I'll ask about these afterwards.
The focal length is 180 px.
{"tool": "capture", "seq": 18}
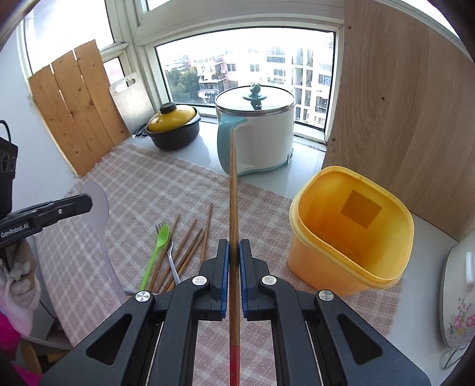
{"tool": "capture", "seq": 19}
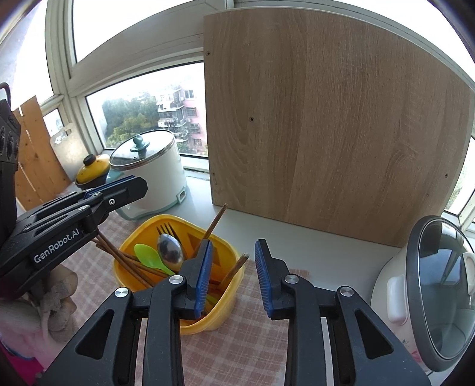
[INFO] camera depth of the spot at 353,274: 276 millimeters
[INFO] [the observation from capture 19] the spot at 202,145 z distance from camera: 521 millimeters
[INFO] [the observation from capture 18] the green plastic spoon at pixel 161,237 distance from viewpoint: 307 millimeters
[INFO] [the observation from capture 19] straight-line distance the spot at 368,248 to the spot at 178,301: 402 millimeters
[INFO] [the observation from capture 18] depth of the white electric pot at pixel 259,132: 322 millimeters
